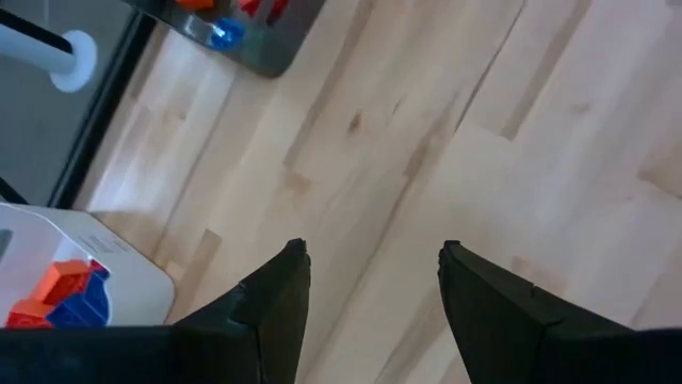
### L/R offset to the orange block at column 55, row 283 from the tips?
left by 0.241 meters

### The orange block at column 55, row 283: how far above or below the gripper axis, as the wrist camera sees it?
down by 0.104 meters

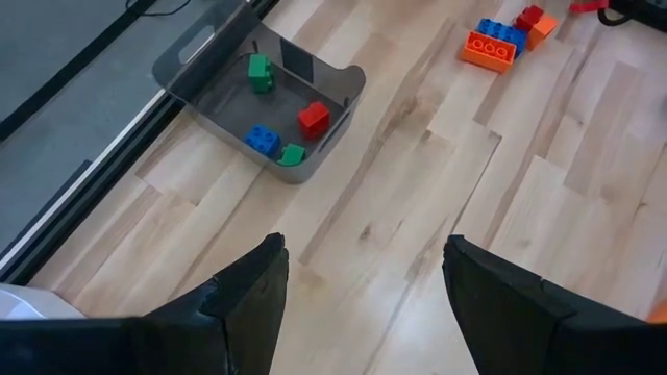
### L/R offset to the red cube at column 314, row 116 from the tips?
left by 0.037 meters

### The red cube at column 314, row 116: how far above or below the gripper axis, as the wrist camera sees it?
up by 0.004 meters

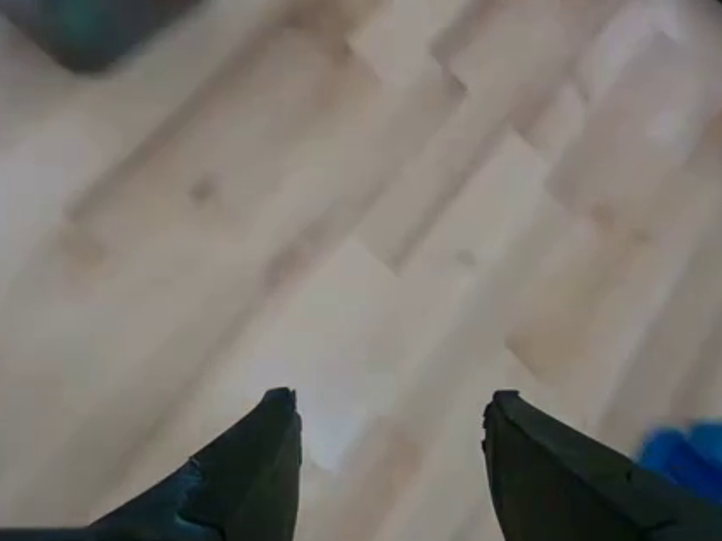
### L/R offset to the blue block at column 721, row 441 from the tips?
right by 0.252 meters

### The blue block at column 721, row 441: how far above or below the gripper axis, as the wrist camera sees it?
down by 0.158 meters

